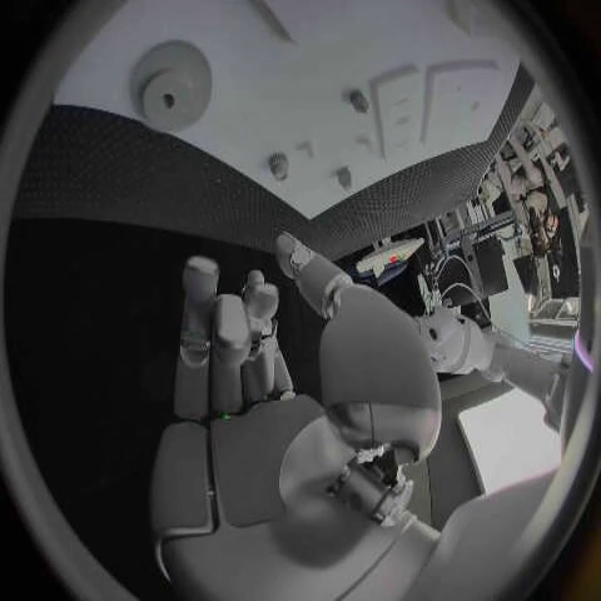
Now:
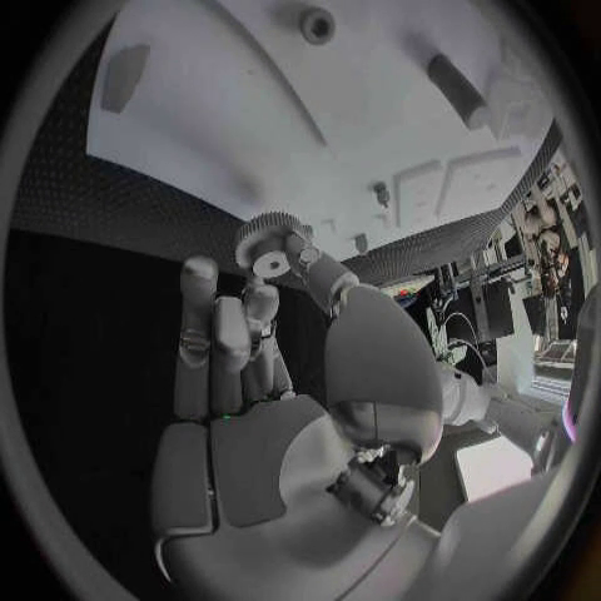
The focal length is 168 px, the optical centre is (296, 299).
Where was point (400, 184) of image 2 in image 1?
[378, 90]
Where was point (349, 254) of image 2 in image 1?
[334, 200]
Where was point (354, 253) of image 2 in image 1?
[339, 195]
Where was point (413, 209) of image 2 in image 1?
[397, 129]
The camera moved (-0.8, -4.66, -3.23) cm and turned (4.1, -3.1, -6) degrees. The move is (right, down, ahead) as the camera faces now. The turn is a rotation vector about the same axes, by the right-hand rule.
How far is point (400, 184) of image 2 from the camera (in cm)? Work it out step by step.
In image 1: (378, 90)
Lens distortion: too large to triangulate
Depth by eye ≈ 13.8 cm
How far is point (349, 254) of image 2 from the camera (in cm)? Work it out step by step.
In image 1: (334, 200)
Lens distortion: too large to triangulate
Depth by eye ≈ 32.5 cm
